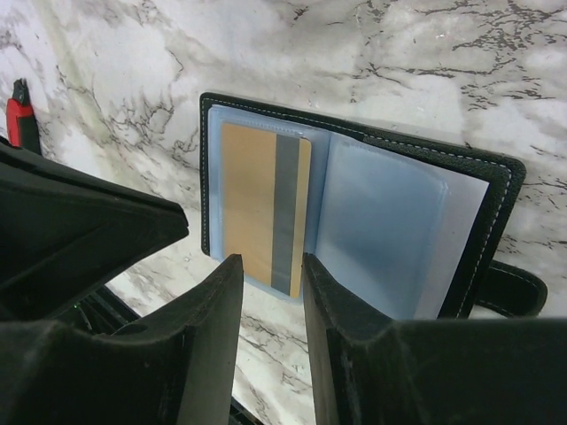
> Suppose someone pokes the card holder seen at [402, 214] so it slides right in the picture; does it go away from the centre or toward the centre of the frame?
away from the centre
> If this image were split down the middle into two tiles, which tile would hold the part of the card holder seen at [402, 214], left or right?
right
